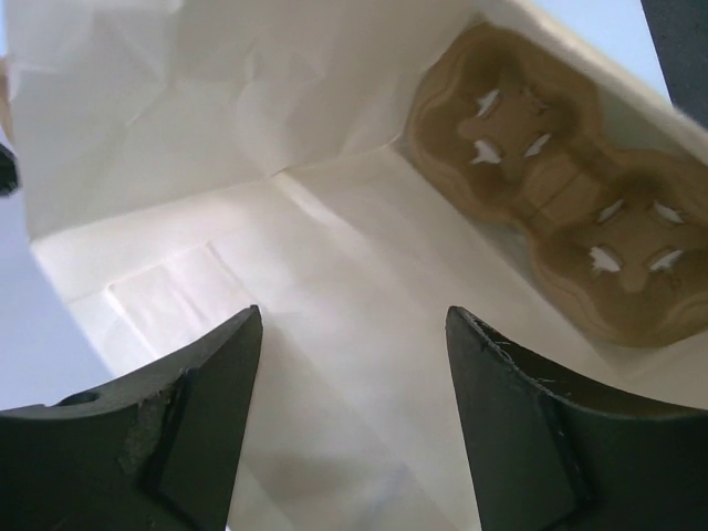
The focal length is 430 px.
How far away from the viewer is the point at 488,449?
0.342 ft

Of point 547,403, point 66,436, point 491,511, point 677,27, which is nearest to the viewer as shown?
point 66,436

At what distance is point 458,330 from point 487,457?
0.127ft

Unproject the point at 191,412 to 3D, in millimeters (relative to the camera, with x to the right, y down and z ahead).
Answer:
(-34, 29, 87)

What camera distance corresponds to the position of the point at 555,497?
7.0 centimetres

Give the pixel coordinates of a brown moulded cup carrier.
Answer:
[553,210]

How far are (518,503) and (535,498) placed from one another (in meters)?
0.010

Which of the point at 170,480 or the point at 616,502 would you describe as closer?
the point at 616,502

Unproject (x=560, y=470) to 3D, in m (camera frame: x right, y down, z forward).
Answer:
(0.032, 0.032, 0.067)

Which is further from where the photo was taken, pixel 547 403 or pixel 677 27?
pixel 677 27

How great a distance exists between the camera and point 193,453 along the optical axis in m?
0.089

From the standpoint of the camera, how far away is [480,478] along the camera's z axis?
0.361 feet

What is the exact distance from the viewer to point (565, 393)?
0.077 metres

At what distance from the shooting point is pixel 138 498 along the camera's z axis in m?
0.068

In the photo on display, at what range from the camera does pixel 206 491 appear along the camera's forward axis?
96 millimetres

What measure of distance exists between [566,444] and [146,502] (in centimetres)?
6.8

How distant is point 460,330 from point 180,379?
80mm

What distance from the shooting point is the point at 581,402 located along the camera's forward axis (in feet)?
0.231
